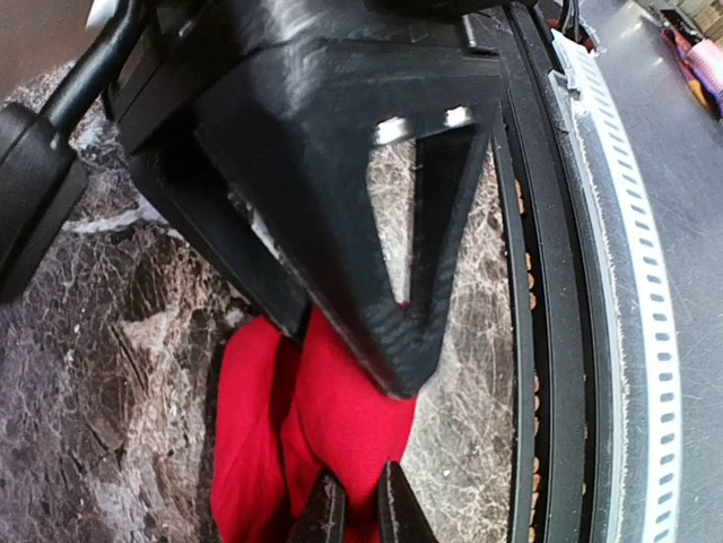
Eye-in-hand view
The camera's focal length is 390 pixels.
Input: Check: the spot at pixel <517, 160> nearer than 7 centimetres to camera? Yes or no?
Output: no
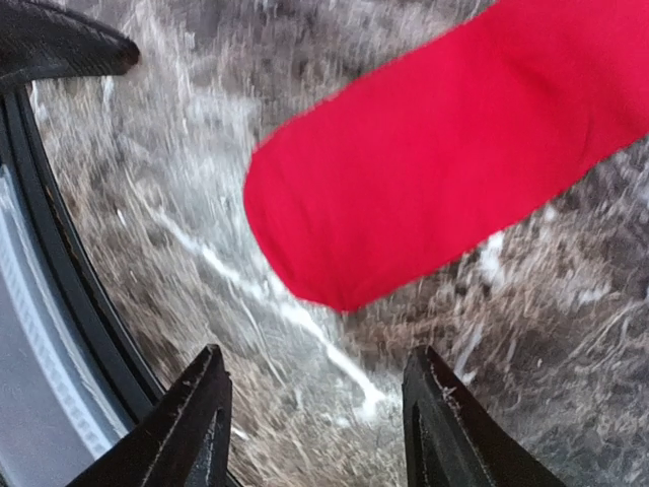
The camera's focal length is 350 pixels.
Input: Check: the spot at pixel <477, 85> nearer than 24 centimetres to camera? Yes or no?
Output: yes
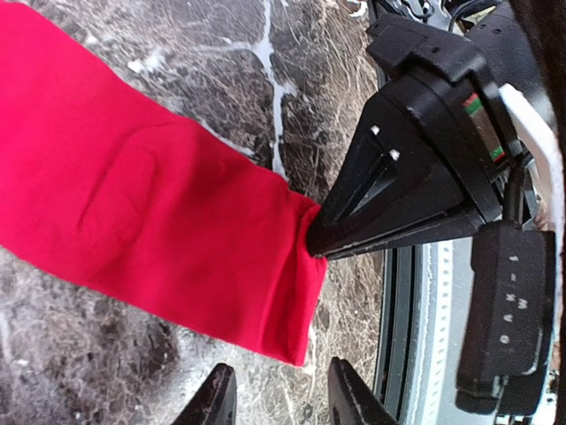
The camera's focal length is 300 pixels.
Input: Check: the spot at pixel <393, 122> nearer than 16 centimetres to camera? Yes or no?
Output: yes
